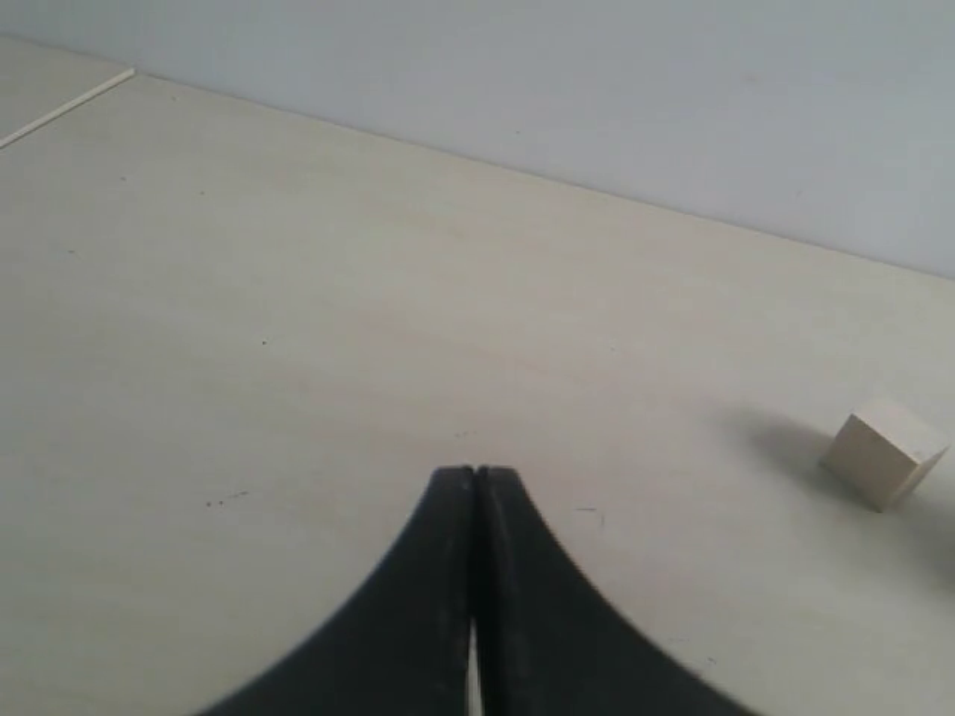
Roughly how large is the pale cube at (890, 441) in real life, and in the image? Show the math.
Actual span ~ 5.3 cm
Endpoints: (852, 488), (913, 415)
Apparent span = sqrt((913 - 852)**2 + (488 - 415)**2) = 95 px
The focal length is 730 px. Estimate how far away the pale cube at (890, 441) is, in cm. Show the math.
Depth = focal length * actual span / apparent span = 730 * 5.3 / 95 = 40.7 cm
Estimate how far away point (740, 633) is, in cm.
32.2
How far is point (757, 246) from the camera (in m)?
0.639
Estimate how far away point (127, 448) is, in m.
0.339
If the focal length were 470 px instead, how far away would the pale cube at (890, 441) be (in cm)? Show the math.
Depth = focal length * actual span / apparent span = 470 * 5.3 / 95 = 26.2 cm
